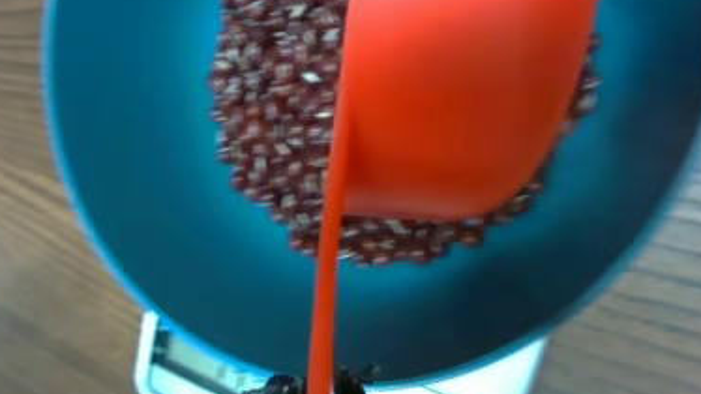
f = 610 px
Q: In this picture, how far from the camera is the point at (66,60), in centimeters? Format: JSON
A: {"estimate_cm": 16.9}
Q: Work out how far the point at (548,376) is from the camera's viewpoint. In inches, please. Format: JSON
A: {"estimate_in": 8.6}
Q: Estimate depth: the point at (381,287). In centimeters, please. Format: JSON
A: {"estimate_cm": 18.4}
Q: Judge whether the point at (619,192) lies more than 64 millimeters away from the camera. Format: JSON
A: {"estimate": true}
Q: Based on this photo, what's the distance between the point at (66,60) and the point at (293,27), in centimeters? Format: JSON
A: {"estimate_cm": 6.8}
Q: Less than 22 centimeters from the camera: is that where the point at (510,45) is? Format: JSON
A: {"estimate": true}
